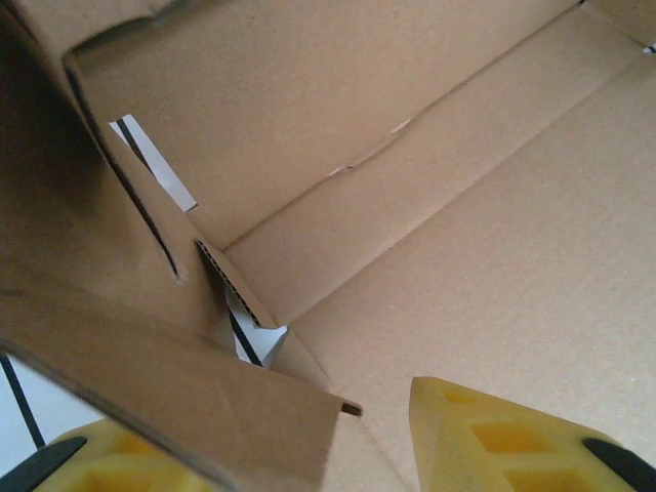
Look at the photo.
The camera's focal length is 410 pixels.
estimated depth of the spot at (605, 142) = 23 centimetres
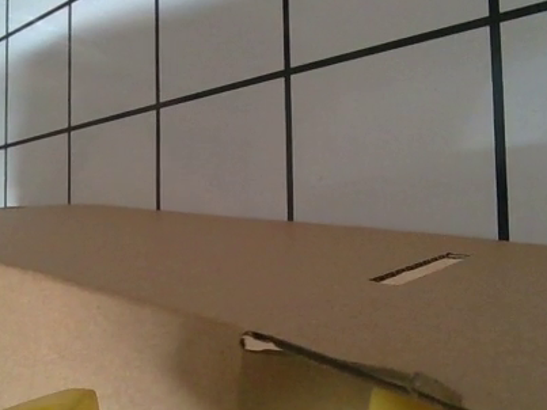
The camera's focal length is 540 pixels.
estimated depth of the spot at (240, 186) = 30 centimetres
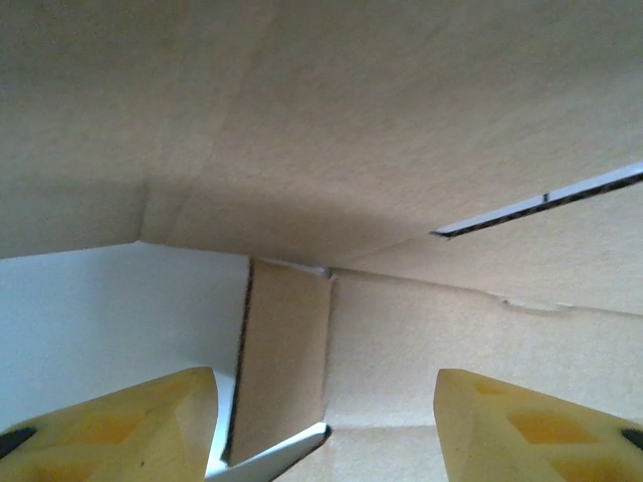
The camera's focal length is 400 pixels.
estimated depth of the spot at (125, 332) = 11 centimetres
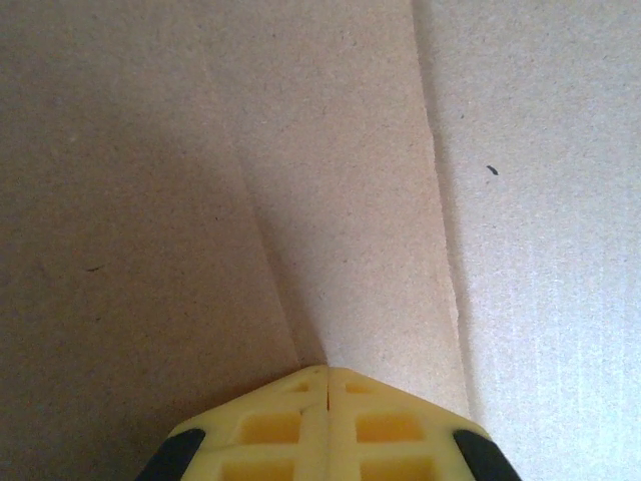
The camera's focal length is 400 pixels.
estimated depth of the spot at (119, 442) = 7 centimetres
